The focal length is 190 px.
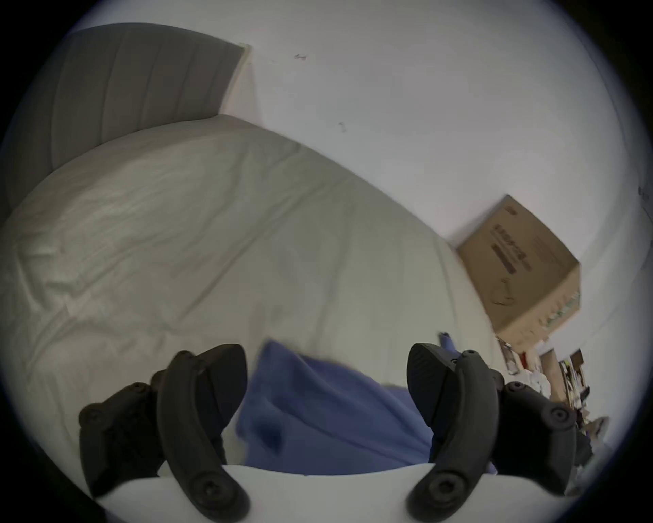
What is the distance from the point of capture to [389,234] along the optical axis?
1.852 ft

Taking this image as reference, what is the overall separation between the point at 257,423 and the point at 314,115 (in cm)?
98.8

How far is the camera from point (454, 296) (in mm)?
542

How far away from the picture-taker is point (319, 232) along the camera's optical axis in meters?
0.373

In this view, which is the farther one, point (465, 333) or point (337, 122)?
point (337, 122)

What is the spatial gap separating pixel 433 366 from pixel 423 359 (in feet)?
0.035

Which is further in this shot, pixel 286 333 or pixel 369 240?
pixel 369 240

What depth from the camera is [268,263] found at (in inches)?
10.20

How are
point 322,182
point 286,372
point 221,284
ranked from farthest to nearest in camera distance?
1. point 322,182
2. point 221,284
3. point 286,372

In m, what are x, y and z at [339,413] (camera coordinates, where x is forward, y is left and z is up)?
(0.166, -0.014, -0.161)

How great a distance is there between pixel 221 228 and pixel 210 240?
0.098 ft

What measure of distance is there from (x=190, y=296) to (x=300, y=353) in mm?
135

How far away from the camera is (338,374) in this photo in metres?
0.197

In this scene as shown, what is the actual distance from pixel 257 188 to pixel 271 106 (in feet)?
2.163

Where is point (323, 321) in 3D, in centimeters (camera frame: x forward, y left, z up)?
(24.2, 0.5, -7.6)

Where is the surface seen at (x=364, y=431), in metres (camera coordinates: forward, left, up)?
(0.159, -0.042, -0.189)

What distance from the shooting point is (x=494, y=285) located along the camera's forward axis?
0.695 metres

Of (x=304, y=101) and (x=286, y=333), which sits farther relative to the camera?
(x=304, y=101)

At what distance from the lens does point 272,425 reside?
0.427ft

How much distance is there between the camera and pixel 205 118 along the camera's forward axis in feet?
1.861

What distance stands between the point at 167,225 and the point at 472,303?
3.027 feet

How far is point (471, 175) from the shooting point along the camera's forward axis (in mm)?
741

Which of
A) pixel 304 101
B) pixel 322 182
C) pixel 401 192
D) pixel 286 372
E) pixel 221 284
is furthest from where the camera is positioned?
pixel 401 192
